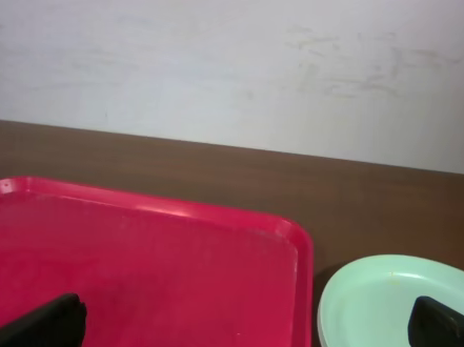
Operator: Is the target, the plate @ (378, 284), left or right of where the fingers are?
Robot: right
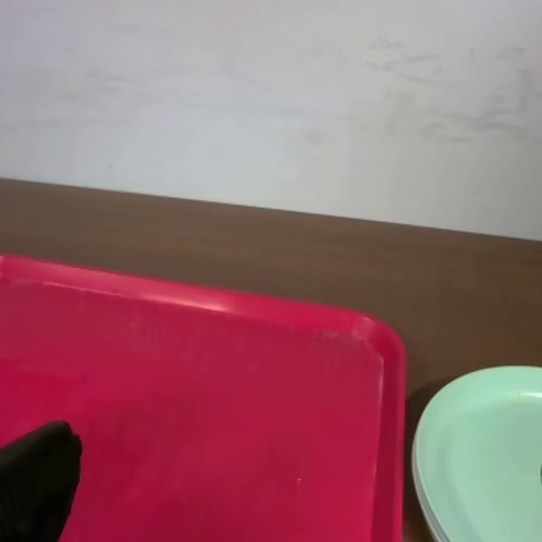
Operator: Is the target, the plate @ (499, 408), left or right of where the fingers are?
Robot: right
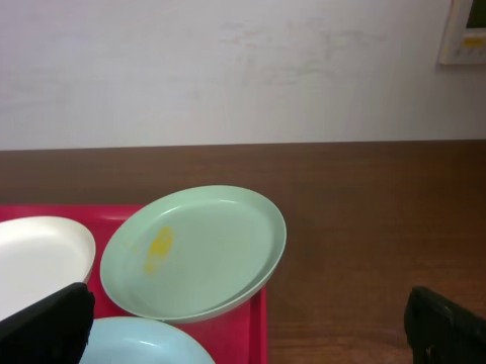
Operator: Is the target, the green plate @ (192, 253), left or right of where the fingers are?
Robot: left
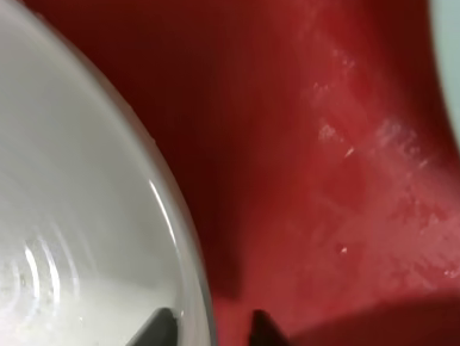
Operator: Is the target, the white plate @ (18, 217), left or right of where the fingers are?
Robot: left
